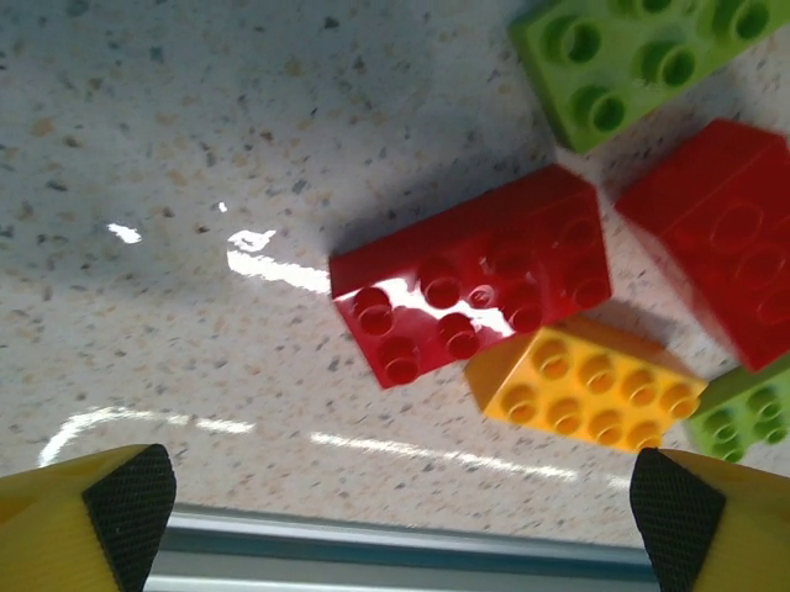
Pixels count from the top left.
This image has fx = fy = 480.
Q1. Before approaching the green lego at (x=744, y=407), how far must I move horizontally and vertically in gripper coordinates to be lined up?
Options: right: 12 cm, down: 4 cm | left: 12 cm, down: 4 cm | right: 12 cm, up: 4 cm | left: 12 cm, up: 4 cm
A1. right: 12 cm, down: 4 cm

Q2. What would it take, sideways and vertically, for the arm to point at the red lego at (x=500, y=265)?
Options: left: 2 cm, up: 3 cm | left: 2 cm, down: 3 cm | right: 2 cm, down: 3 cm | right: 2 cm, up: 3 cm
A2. right: 2 cm, up: 3 cm

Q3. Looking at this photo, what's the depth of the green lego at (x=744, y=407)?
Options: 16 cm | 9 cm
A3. 16 cm

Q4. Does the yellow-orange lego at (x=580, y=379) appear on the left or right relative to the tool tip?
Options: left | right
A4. right

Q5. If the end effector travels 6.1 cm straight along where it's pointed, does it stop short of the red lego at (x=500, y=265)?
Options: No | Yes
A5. No

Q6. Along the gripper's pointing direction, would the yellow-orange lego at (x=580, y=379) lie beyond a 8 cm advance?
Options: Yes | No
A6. No

